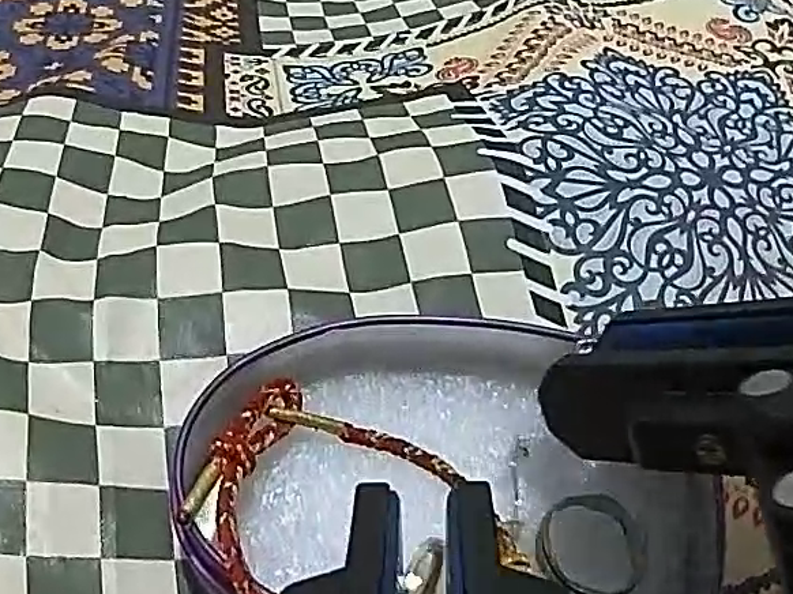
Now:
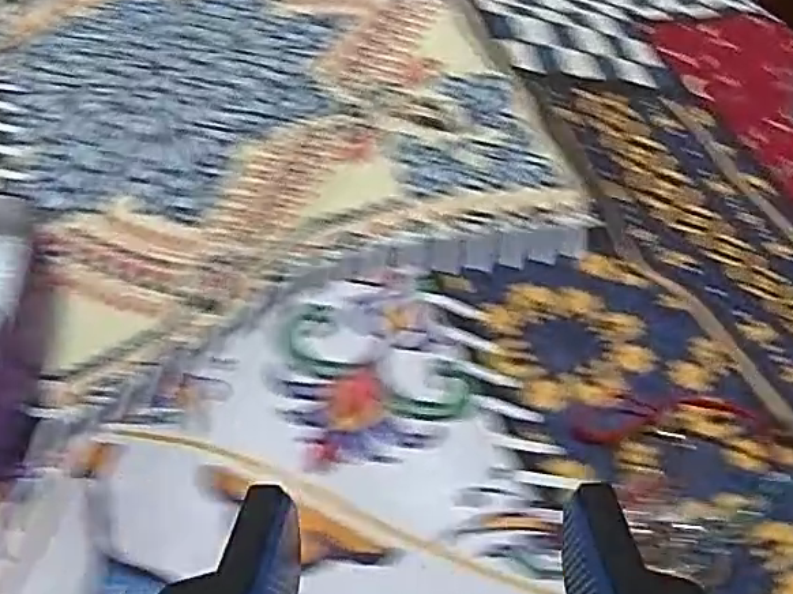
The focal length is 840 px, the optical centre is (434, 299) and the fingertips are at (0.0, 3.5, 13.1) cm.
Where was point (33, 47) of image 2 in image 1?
[521, 102]
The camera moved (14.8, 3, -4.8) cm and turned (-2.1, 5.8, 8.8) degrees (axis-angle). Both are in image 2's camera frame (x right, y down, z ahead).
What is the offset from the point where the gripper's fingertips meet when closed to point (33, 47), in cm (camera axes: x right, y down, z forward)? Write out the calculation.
Same point in image 1: (521, 102)
Lens distortion: too large to triangulate
Depth by eye ≈ 29.0 cm
Right of the camera ≈ -15.6 cm
Down from the camera ≈ -9.8 cm
Offset = (right, down, depth) − fingertips = (-15.6, -9.8, 29.0) − (0.0, 3.5, 13.1) = (-15.6, -13.3, 15.9) cm
Between the fingers? no
